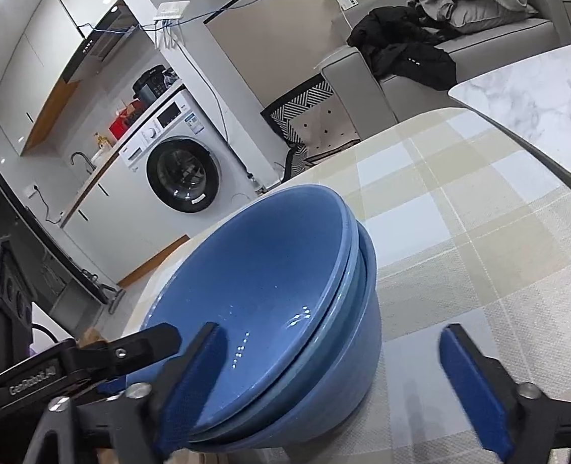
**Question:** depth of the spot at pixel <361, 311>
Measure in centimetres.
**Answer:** 13.6 centimetres.

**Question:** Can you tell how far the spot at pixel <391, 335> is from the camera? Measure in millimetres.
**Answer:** 215 millimetres.

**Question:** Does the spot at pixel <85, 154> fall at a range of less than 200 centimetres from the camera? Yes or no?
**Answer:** No.

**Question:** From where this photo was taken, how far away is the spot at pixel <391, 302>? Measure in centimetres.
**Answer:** 23.8 centimetres.

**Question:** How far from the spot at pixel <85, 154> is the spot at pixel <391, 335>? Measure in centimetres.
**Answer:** 340.8 centimetres.

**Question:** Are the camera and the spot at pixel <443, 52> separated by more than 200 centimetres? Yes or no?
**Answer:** No.

